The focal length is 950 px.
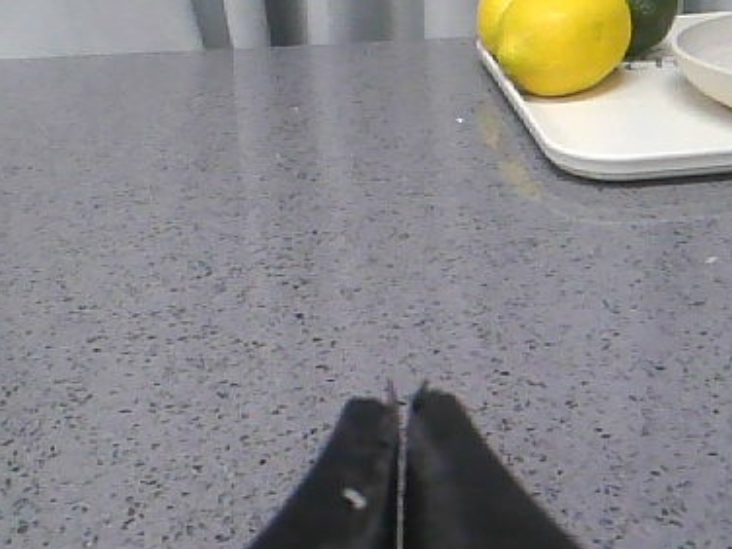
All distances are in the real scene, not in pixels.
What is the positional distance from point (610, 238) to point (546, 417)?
4.80 inches

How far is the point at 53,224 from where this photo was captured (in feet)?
1.364

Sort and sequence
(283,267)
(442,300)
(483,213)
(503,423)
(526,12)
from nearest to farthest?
(503,423) → (442,300) → (283,267) → (483,213) → (526,12)

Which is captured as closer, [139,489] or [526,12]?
[139,489]

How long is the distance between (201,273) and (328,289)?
0.052 metres

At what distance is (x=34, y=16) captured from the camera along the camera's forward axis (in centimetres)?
68.7

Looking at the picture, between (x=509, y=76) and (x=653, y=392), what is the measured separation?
0.981 ft

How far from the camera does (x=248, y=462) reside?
0.255 metres

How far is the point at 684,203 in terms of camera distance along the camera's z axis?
15.31 inches

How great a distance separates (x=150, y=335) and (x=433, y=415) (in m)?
0.224

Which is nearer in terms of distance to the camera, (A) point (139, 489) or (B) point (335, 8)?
(A) point (139, 489)

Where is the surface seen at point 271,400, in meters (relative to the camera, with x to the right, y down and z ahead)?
(-0.027, 0.036, 0.280)

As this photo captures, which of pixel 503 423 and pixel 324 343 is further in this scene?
pixel 324 343

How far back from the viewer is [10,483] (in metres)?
0.255

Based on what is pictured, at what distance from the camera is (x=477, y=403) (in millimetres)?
269

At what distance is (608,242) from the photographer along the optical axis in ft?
1.175

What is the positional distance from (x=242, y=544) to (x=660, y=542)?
0.096 metres

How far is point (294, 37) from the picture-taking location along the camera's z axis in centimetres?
73.3

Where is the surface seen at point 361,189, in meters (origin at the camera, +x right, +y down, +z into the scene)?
(-0.002, -0.038, 0.429)

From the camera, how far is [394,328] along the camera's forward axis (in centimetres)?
31.2

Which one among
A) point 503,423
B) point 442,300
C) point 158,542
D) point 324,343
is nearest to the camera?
point 158,542

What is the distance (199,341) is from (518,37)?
0.278 m

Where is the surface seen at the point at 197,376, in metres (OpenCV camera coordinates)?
(-0.051, 0.031, 0.294)
